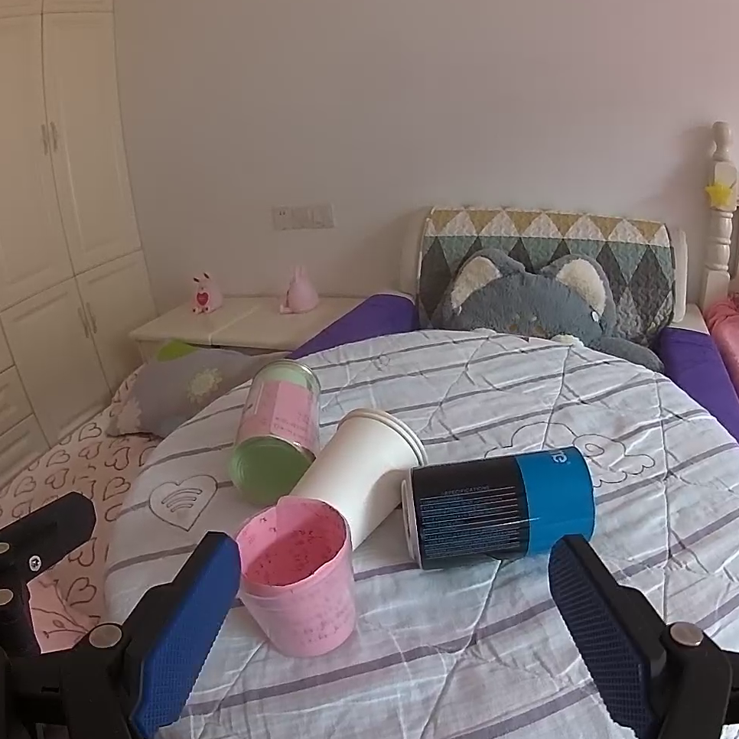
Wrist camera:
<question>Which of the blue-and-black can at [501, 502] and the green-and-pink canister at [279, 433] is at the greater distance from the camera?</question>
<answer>The green-and-pink canister</answer>
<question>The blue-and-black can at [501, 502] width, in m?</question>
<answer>0.06 meters</answer>
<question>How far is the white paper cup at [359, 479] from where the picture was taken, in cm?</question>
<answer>29 centimeters</answer>
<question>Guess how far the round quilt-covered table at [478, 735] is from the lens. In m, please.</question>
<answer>0.19 meters</answer>
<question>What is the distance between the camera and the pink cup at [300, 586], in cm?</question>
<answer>21 centimeters</answer>
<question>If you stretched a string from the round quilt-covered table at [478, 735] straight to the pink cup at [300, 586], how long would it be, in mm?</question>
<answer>113 millimeters</answer>
